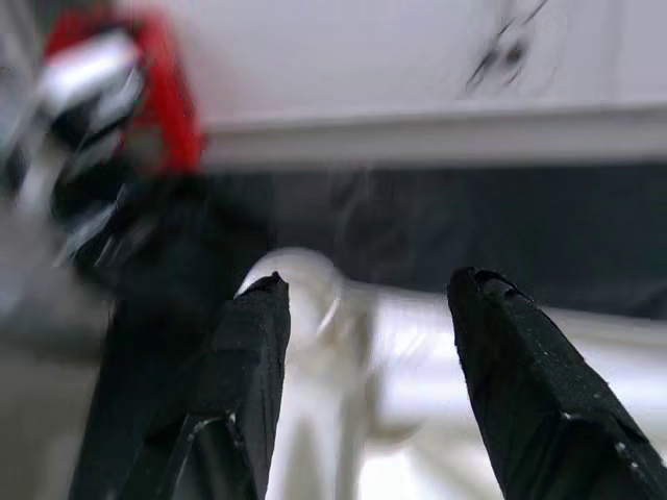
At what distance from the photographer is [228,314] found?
7.8cm

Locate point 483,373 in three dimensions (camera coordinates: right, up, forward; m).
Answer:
(0.028, -0.025, 0.083)

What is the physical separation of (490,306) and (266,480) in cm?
5.1

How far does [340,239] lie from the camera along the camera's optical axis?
0.32 metres

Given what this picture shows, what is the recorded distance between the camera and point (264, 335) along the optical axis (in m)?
0.07

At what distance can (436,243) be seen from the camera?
1.078 feet

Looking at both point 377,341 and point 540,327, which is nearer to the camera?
point 540,327

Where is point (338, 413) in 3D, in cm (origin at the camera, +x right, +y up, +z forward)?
(0.0, -8.6, 21.7)

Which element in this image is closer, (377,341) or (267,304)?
(267,304)

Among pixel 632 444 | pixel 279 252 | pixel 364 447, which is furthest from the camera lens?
pixel 279 252

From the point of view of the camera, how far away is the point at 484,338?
0.08m

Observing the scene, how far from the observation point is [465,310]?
0.09 meters

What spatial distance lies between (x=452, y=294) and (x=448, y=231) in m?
0.24

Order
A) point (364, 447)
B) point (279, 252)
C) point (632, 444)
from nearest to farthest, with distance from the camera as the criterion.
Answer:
point (632, 444) → point (364, 447) → point (279, 252)

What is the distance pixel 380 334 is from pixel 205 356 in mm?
161

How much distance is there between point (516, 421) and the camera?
0.07 meters

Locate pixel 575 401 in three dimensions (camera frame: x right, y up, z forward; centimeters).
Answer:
(3.4, -2.2, 6.0)

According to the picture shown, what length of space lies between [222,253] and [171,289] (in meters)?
0.04

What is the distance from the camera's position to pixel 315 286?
0.25 meters

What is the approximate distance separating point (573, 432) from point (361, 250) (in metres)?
0.26

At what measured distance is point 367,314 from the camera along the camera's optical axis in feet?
0.77

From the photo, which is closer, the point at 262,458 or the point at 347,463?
the point at 262,458
